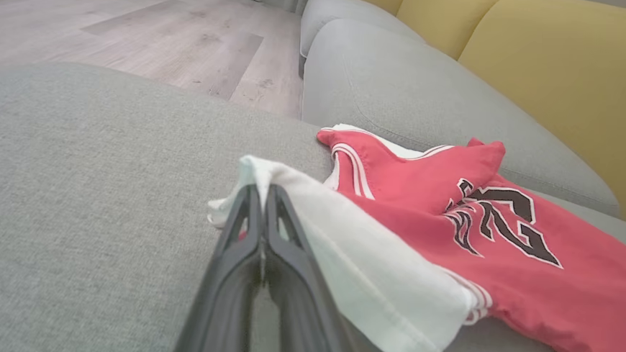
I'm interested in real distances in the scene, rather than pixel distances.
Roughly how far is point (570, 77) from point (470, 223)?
0.93 metres

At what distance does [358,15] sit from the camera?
165.4 cm

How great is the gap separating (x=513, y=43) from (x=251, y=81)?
3.177ft

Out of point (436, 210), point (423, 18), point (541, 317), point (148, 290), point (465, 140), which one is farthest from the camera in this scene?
point (423, 18)

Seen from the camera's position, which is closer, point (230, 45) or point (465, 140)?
point (465, 140)

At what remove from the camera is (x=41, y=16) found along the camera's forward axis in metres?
1.30

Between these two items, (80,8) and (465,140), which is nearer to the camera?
(465,140)

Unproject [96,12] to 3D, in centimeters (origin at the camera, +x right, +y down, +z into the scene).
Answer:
(-105.8, -80.9, 156.4)

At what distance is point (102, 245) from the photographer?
0.18m

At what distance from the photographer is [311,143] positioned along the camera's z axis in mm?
373

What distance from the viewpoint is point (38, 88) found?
0.938 feet

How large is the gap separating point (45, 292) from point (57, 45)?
54.86 inches

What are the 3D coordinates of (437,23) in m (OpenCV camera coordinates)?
(0.621, -0.768, 1.843)

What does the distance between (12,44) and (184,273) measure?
137.5cm

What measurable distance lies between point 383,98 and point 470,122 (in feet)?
0.55

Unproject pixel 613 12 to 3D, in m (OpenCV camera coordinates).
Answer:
(0.781, -0.427, 0.986)

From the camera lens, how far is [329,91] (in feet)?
2.64

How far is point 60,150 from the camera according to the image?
225 millimetres

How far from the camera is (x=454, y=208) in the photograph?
306 millimetres

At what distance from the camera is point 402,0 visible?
250.6cm

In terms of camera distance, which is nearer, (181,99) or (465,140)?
(181,99)

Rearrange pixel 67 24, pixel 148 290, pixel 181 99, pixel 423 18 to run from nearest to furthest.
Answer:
pixel 148 290, pixel 181 99, pixel 67 24, pixel 423 18

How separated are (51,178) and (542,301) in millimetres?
330
